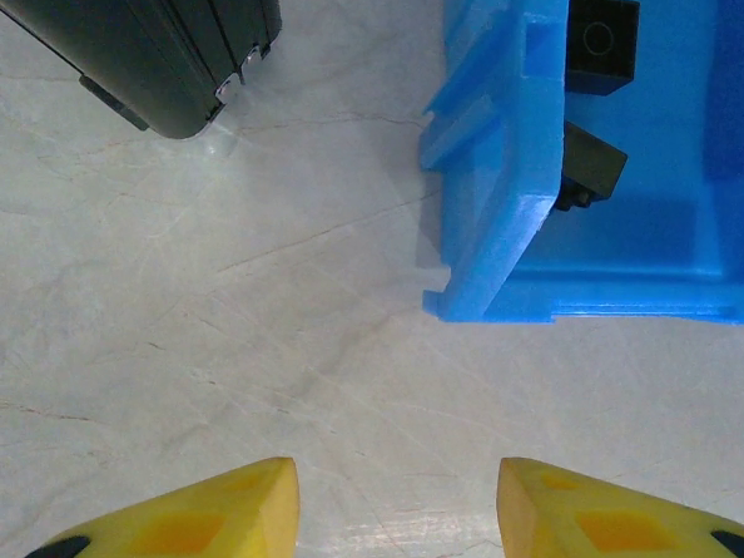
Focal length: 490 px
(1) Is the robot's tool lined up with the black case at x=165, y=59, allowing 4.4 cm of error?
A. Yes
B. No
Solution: B
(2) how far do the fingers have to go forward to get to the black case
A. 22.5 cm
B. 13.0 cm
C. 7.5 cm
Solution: C
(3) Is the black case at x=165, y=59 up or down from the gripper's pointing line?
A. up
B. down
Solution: A
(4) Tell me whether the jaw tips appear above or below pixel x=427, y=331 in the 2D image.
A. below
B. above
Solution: A
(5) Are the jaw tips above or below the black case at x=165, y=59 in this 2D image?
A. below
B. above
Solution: A
